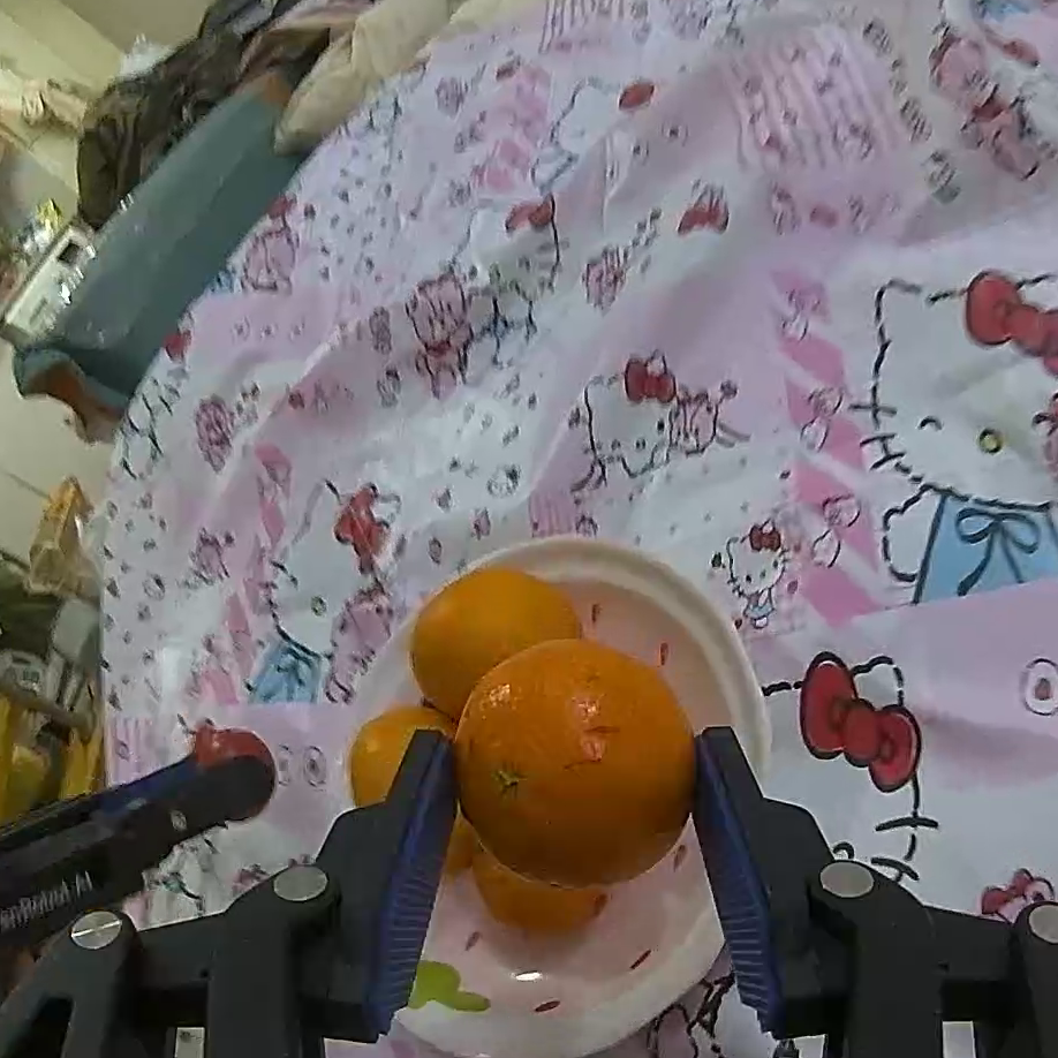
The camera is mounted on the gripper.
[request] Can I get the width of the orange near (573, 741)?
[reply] Around 3.8 centimetres across.
